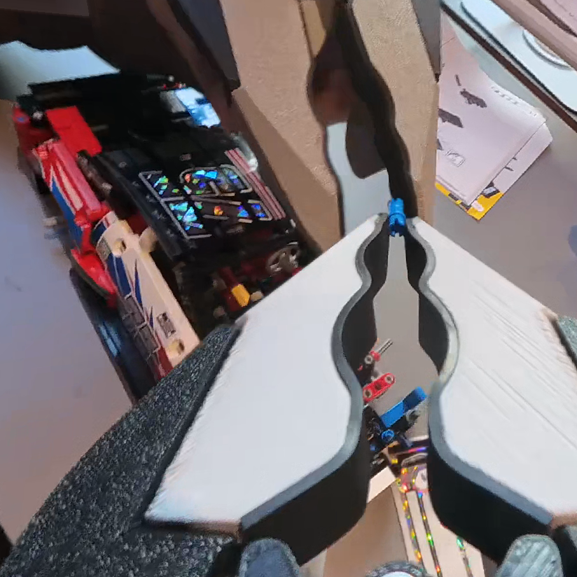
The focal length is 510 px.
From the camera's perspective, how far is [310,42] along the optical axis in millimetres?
181

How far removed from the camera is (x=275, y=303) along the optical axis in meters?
0.10

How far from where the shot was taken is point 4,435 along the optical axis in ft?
0.90

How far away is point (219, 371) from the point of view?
90 mm

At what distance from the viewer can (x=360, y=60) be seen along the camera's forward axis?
17.6 cm

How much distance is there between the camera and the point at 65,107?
1.063 feet
